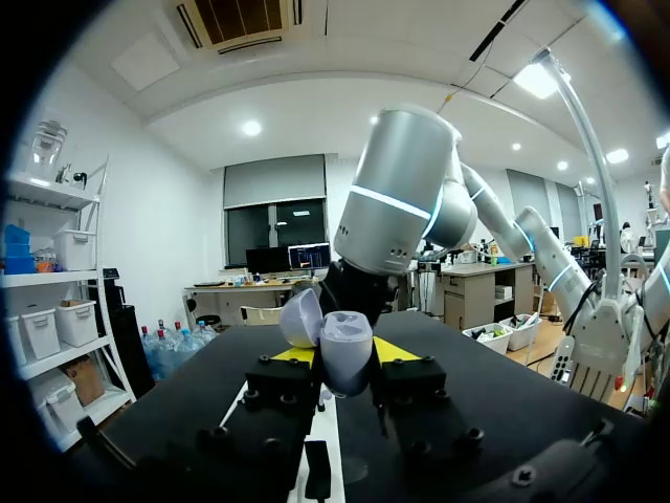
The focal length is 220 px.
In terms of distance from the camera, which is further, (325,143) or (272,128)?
(325,143)

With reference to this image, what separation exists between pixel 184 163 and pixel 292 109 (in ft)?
5.395

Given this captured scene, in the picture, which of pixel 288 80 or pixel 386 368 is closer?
pixel 386 368

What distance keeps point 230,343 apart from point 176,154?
2.727 meters

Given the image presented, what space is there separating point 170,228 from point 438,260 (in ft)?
9.675

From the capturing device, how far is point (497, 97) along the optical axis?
1.463m

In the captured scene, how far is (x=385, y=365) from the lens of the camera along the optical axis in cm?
8.4

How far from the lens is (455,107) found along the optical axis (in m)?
1.712

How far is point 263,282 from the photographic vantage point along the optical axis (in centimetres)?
236.6

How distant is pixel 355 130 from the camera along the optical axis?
2351 mm

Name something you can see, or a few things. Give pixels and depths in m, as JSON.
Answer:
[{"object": "earbud case", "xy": [345, 351], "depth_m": 0.096}]

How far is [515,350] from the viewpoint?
124.3 cm

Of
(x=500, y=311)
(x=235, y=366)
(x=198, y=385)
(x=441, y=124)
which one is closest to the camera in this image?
(x=441, y=124)

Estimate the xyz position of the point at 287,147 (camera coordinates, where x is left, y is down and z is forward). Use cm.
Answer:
(76.8, -144.5, 261.0)

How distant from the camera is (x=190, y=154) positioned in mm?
2135

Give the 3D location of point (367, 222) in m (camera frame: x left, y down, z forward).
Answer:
(-0.023, -0.033, 0.217)

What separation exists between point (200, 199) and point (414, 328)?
10.619ft

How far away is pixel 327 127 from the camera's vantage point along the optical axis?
7.353 feet
